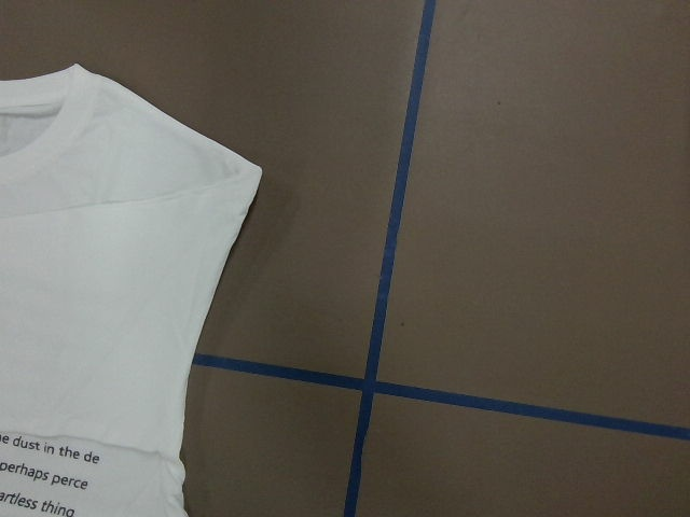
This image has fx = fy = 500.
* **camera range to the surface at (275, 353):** 43 centimetres
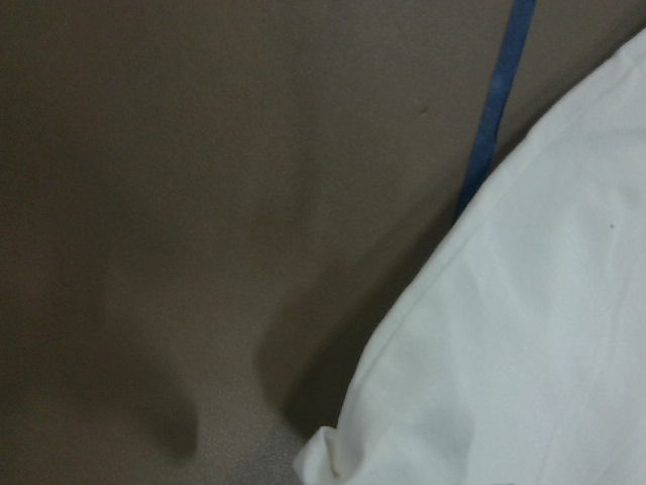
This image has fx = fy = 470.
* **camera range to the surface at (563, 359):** 20 centimetres
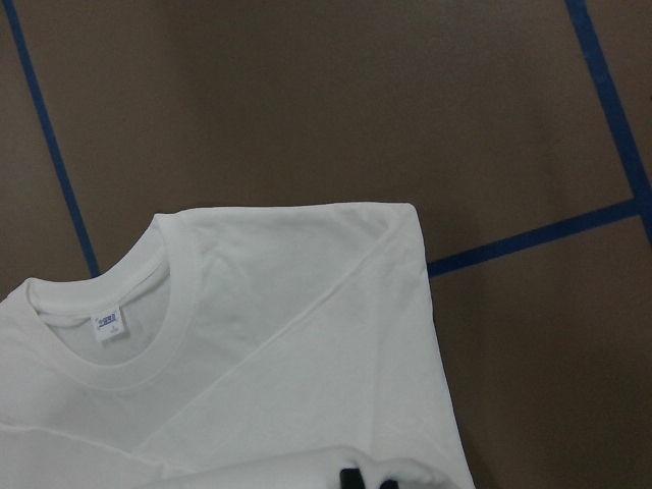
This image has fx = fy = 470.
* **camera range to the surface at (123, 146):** 38 centimetres
